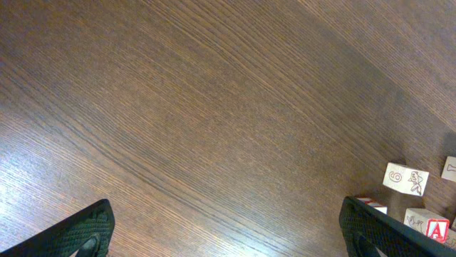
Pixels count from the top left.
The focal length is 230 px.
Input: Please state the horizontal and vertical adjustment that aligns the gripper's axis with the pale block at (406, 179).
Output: Right by 8.3 inches, down by 4.0 inches.
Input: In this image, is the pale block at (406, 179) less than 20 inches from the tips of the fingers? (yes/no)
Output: Yes.
